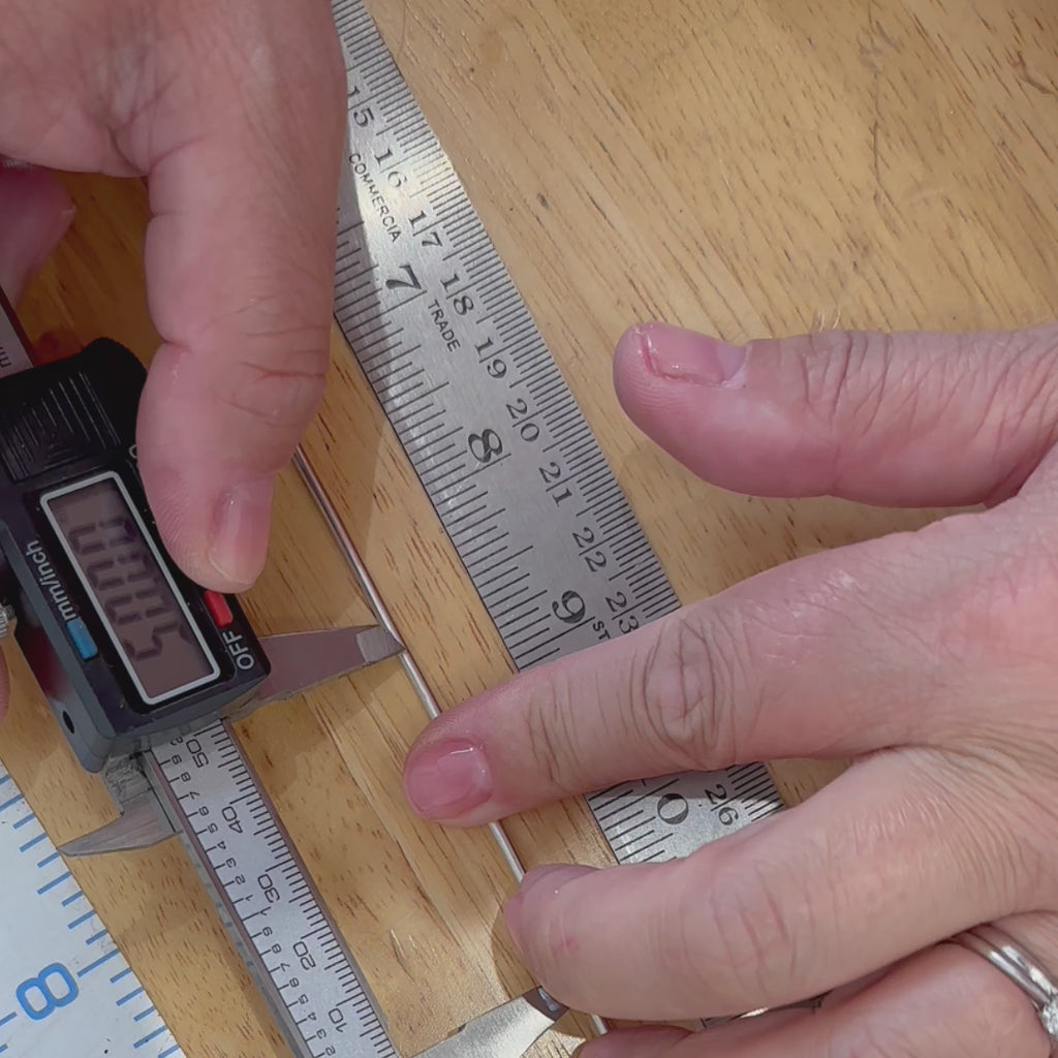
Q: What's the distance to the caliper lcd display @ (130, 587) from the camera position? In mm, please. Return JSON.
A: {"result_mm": 231}
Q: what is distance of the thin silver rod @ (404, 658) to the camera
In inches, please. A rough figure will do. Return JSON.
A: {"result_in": 10}
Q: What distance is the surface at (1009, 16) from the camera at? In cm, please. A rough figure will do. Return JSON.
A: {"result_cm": 26}
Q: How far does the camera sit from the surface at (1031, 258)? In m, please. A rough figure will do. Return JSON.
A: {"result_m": 0.26}
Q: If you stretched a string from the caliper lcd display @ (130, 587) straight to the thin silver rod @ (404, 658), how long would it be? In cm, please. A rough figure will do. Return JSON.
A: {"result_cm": 4}
